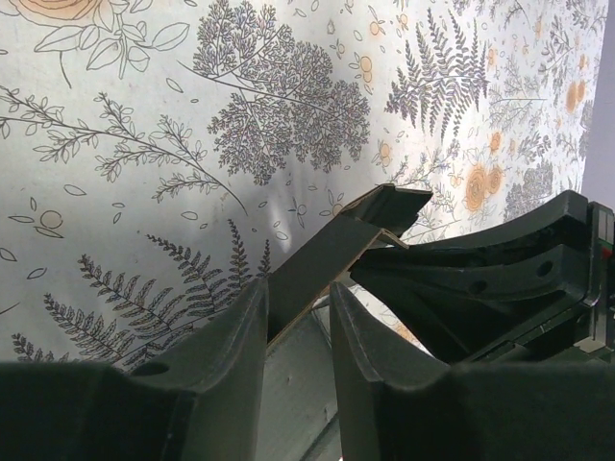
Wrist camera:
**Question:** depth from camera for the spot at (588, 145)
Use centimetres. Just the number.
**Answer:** 66.9

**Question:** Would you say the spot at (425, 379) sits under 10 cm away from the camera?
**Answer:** Yes.

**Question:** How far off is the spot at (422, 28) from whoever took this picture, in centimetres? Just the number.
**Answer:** 30.0

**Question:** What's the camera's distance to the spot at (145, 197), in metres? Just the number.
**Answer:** 0.182

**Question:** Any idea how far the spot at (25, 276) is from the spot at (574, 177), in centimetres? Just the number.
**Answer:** 69.0

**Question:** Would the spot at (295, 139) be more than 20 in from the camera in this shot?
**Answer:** No.

